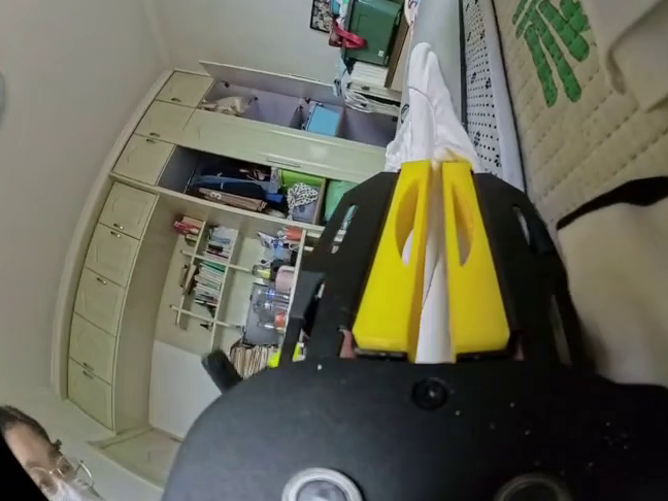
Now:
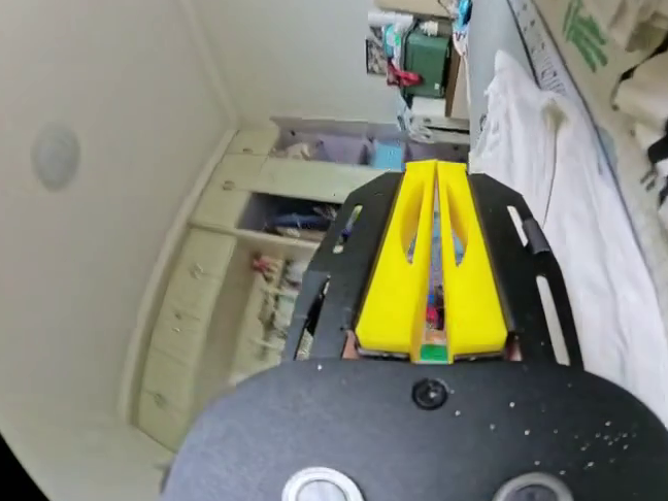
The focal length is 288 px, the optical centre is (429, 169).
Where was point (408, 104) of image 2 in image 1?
[348, 68]
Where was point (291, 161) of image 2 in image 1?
[220, 115]
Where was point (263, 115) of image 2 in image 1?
[195, 62]
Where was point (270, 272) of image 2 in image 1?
[192, 235]
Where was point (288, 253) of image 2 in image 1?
[211, 216]
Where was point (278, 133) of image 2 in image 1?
[211, 83]
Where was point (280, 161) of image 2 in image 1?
[209, 114]
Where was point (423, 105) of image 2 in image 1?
[364, 72]
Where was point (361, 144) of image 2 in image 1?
[296, 105]
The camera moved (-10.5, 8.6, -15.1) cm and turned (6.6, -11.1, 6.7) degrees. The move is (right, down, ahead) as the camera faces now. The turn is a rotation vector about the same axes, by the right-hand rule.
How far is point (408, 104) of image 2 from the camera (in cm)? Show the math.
Same point in image 1: (348, 68)
Lens distortion: small
Without the rotation = (348, 68) rotated by (-6.6, 11.1, -6.7) degrees = (399, 113)
Parallax in x = 399 - 408 = -9 px, too small to triangulate
Estimated depth ≈ 273.8 cm
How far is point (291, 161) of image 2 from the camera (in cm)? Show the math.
Same point in image 1: (220, 115)
Lens distortion: too large to triangulate
Estimated depth ≈ 331.2 cm
